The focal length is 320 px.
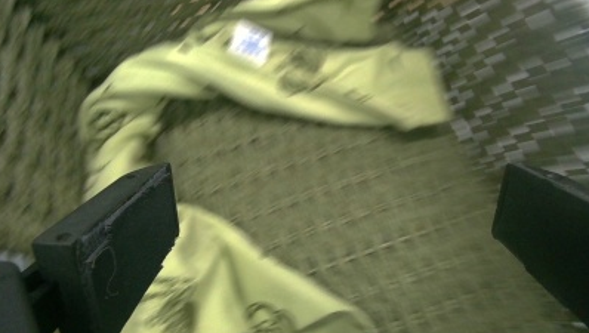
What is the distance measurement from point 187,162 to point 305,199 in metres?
0.09

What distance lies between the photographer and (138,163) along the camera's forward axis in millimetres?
233

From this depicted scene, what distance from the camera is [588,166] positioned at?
0.16 m

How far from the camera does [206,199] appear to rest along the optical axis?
0.23m

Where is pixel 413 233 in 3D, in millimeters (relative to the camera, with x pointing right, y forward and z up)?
(78, 209, -44)

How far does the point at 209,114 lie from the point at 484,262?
0.716 feet

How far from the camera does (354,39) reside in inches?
9.89

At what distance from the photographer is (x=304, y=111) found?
239mm

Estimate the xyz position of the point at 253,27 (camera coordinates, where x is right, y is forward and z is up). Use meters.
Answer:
(-0.030, 0.242, 0.104)

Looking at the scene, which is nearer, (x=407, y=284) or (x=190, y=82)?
(x=407, y=284)

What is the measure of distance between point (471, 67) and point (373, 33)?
8.0cm

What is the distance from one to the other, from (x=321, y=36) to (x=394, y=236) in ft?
0.52

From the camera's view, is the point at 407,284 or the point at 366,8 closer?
the point at 407,284

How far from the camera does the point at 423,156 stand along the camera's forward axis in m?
0.23

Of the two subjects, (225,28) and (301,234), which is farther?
(225,28)

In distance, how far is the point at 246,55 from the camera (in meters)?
0.24

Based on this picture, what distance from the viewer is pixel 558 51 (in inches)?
6.14
